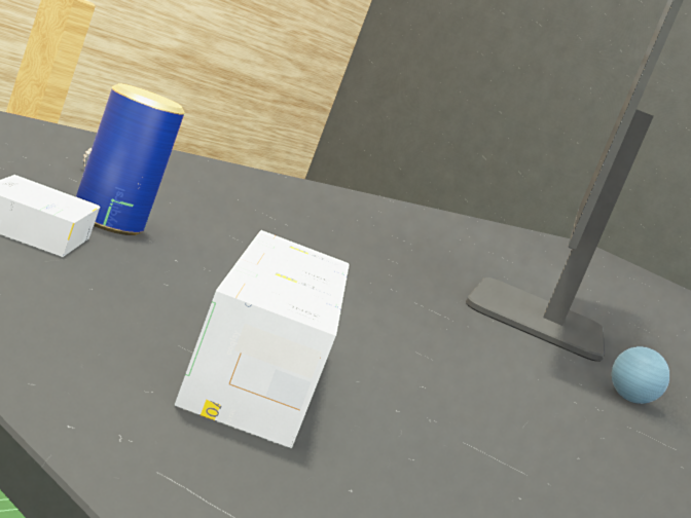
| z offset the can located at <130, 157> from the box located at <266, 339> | 30.5cm |
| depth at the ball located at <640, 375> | 97.5cm |
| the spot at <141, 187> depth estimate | 88.6cm |
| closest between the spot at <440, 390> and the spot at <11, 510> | the spot at <440, 390> |
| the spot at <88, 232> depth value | 83.4cm |
